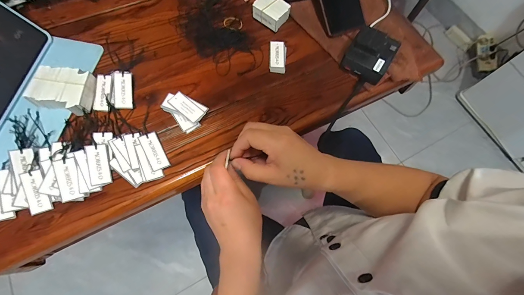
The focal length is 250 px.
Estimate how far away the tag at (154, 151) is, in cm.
36.6
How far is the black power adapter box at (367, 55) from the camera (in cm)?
42.4
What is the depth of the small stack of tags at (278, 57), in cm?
44.0
